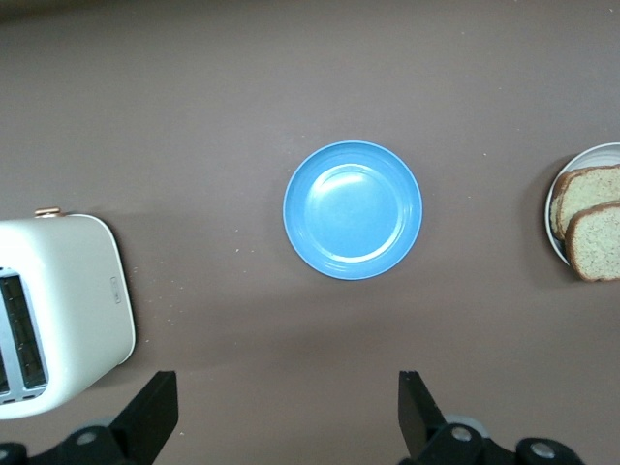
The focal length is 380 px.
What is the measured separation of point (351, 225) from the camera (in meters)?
0.555

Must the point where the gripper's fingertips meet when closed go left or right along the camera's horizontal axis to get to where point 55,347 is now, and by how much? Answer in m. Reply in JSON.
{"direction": "left", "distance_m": 0.277}

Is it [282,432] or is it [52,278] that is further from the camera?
[282,432]

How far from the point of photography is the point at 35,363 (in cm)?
43.3

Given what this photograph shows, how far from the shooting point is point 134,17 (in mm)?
539

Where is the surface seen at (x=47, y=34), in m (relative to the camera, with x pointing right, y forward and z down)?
(-0.386, 0.541, -0.294)

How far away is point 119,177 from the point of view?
557 millimetres

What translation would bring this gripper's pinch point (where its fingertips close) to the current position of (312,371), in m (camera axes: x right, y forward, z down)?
(0.009, 0.416, 0.147)

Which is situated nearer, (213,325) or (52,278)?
(52,278)

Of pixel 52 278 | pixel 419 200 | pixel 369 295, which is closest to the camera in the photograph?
pixel 52 278

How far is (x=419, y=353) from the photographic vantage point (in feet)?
1.894

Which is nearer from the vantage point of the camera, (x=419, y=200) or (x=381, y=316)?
(x=419, y=200)

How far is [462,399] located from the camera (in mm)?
583

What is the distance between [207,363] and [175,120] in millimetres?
371

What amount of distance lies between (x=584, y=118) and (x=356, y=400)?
546mm

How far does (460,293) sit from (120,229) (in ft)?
1.718

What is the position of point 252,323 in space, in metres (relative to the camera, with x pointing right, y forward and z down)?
(-0.094, 0.574, 0.132)

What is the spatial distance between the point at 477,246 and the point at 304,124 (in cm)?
31.6

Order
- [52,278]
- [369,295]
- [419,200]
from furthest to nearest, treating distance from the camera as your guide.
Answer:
[369,295]
[419,200]
[52,278]

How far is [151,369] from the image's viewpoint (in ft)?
1.899

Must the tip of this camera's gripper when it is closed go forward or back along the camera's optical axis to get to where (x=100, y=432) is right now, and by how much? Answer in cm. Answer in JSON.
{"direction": "back", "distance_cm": 5.8}

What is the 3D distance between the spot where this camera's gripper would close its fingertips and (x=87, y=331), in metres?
0.399

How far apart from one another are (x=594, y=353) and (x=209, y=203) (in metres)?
0.634

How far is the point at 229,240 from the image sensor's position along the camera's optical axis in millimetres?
564

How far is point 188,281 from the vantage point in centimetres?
56.9

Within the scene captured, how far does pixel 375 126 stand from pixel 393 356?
0.349 meters

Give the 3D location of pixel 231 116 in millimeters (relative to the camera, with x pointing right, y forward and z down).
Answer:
(-121, 550, -176)
